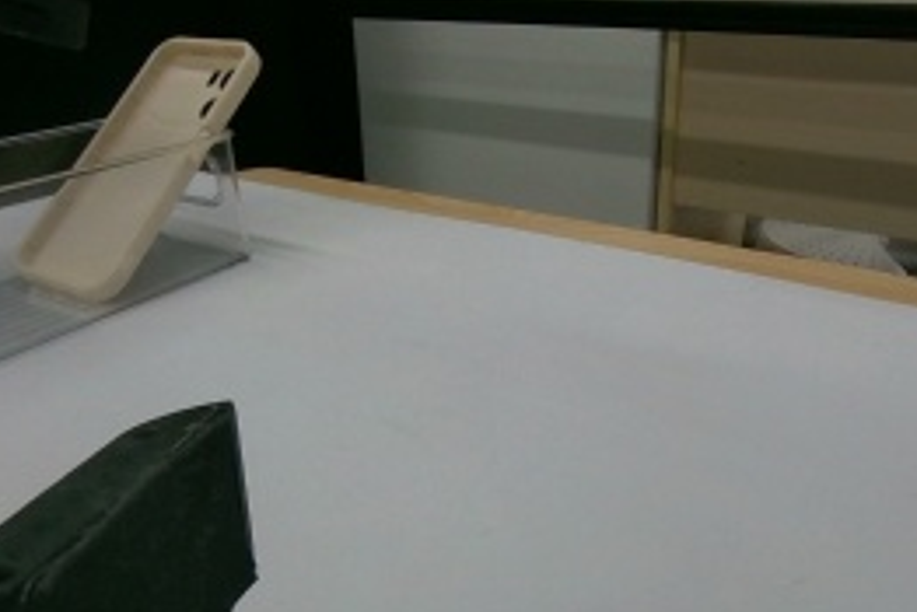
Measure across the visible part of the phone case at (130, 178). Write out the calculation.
Physical size ≈ 17.1 cm
Edges: (56, 290), (223, 40)
Size in the image = sqrt((223 - 56)^2 + (290 - 40)^2) = 301 px
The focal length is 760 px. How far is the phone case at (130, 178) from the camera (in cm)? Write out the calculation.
Depth = focal length * physical size / size in the image = 760 * 17.1 / 301 = 43.2 cm
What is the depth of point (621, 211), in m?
1.576
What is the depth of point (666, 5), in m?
1.070
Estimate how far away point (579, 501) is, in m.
0.251
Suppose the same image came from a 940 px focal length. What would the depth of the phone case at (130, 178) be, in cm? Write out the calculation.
Depth = focal length * physical size / size in the image = 940 * 17.1 / 301 = 53.4 cm
